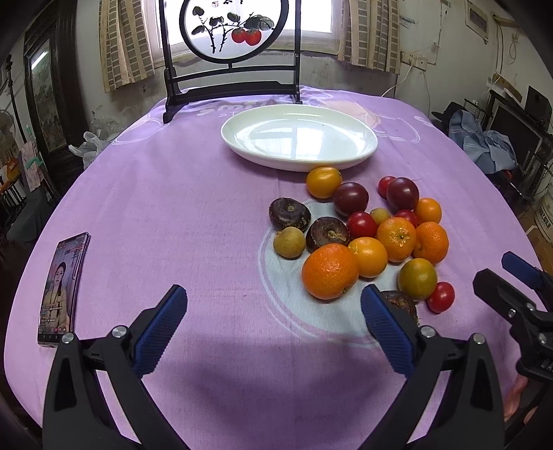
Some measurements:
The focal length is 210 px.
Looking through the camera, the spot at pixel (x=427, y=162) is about 12.4 inches away.
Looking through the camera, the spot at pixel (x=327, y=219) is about 7.9 inches away.
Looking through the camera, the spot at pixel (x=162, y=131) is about 15.7 inches away.
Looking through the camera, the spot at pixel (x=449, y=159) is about 13.0 inches away.
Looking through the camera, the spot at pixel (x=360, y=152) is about 12.0 inches away.
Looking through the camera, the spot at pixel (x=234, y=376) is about 5.0 inches away.
